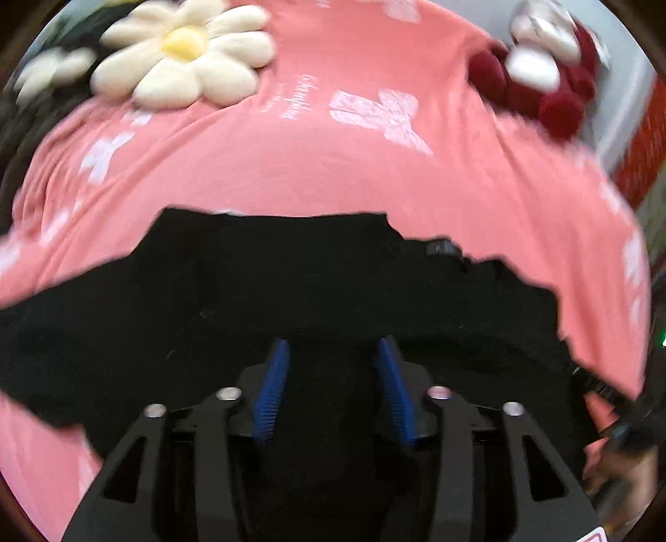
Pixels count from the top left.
which of the surface at (265,151) and the surface at (277,73) does the camera see from farther away
Answer:
the surface at (277,73)
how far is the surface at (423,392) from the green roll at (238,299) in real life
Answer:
not in view
The surface at (474,234) is less than 40 cm from camera, true?
Answer:
yes
What's the camera depth reading for the black garment at (291,287)?
Answer:
15.1 cm
